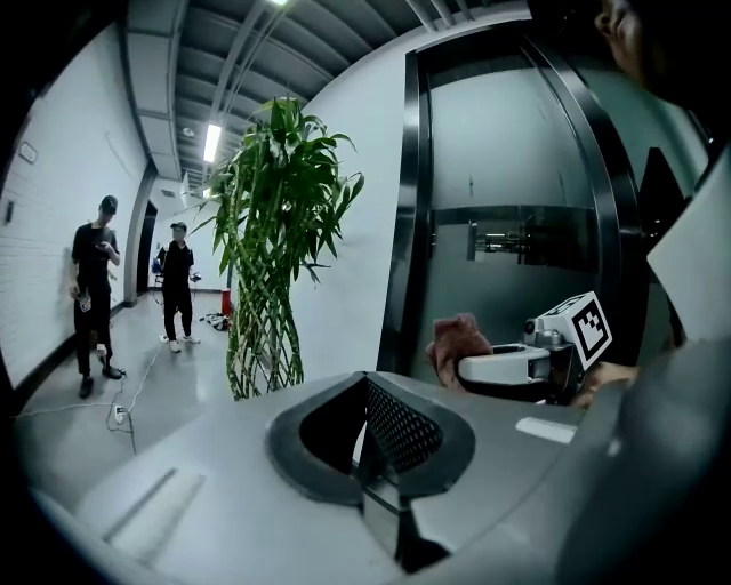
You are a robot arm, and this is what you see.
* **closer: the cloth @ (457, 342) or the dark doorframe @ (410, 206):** cloth
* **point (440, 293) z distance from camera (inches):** 23.4
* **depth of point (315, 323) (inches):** 38.1
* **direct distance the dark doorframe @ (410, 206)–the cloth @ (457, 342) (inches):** 21.4
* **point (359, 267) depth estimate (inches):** 30.6
